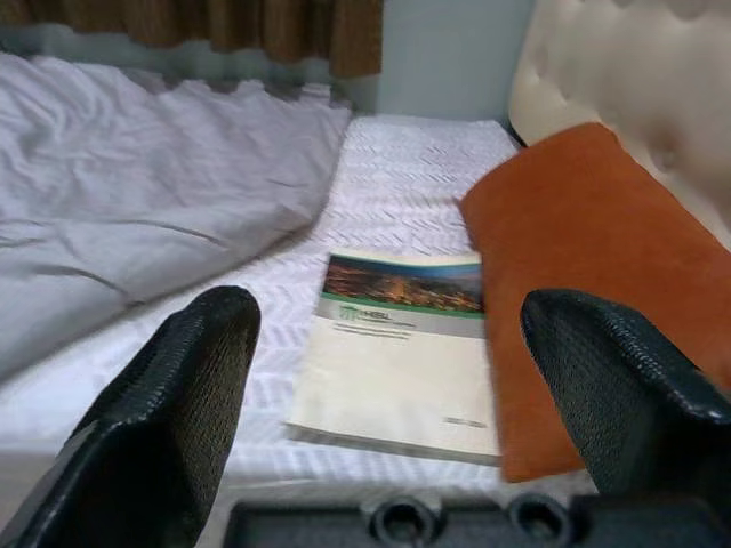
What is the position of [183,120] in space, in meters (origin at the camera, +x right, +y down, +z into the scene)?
(-0.365, -0.303, 0.932)

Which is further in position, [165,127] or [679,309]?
[165,127]

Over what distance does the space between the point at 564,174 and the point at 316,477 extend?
43.0 centimetres

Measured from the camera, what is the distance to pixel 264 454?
0.399 m

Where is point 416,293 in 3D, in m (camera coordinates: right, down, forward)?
(0.064, 0.029, 0.571)

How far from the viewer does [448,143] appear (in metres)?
1.017

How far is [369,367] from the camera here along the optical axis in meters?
0.471

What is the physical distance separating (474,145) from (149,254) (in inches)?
29.38

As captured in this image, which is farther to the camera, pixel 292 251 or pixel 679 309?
pixel 292 251

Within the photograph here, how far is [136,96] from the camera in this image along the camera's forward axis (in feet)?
3.300

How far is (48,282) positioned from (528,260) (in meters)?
0.481

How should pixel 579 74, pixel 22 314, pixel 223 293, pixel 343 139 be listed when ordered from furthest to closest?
pixel 343 139, pixel 579 74, pixel 22 314, pixel 223 293

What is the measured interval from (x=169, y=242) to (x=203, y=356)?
494mm

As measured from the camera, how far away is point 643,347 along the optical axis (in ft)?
0.229

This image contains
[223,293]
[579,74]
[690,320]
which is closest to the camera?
[223,293]

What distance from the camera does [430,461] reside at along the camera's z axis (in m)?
0.405

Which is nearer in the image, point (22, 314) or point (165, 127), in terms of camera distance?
point (22, 314)

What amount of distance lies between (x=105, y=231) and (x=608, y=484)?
0.563 meters

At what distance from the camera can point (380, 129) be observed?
41.46 inches

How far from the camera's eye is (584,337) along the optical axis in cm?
8.0

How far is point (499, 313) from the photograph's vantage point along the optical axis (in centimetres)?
47.3

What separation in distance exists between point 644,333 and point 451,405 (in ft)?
1.278

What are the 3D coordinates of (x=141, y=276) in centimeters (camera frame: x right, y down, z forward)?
(-23.5, 0.6, 48.6)
